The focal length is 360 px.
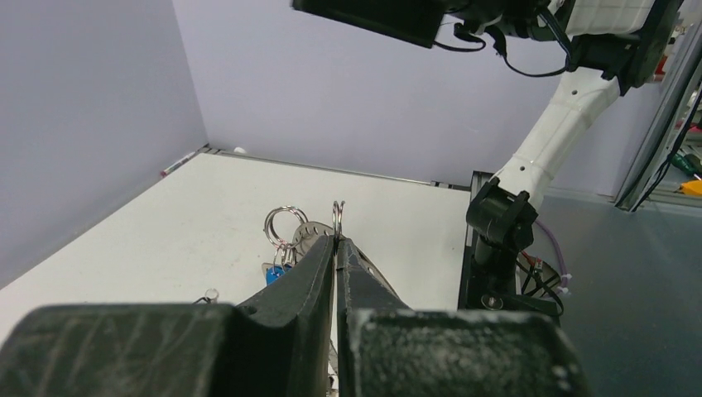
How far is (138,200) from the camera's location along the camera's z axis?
0.78 metres

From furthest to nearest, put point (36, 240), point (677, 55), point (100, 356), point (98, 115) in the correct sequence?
1. point (98, 115)
2. point (36, 240)
3. point (677, 55)
4. point (100, 356)

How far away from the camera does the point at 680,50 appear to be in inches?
22.40

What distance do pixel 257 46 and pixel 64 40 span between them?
364mm

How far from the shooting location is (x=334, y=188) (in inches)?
31.36

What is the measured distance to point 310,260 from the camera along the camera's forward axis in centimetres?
11.3

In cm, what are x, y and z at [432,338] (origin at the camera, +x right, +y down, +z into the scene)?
(0.7, 1.2, 3.2)

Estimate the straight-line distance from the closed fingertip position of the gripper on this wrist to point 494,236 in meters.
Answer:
0.40

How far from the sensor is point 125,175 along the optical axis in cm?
80.7

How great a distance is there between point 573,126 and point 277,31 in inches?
24.83

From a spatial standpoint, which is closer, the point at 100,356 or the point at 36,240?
the point at 100,356

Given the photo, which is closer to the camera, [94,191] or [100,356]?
[100,356]

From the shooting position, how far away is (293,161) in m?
0.97

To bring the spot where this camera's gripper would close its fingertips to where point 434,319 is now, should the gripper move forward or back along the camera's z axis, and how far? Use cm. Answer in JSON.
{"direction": "back", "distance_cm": 11.7}

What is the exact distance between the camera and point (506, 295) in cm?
52.9

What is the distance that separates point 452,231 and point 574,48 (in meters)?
0.34

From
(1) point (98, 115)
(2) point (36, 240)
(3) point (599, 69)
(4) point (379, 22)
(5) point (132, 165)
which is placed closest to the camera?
(4) point (379, 22)

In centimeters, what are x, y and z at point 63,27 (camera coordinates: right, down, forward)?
(-50.6, -31.1, 62.7)

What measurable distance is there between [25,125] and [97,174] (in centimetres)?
16.1

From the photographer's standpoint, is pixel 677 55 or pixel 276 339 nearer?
pixel 276 339

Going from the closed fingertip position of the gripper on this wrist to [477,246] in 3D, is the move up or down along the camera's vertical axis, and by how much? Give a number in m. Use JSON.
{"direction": "down", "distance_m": 0.051}

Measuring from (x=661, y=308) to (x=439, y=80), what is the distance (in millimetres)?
536

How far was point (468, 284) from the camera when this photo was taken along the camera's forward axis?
54.8 centimetres

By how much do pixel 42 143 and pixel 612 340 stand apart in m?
0.96

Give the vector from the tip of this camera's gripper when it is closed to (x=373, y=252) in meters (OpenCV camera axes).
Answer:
(0.048, 0.070, 0.476)

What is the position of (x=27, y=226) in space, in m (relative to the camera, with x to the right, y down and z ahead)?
(-0.578, 0.042, 0.637)

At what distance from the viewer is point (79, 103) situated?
2.228 ft
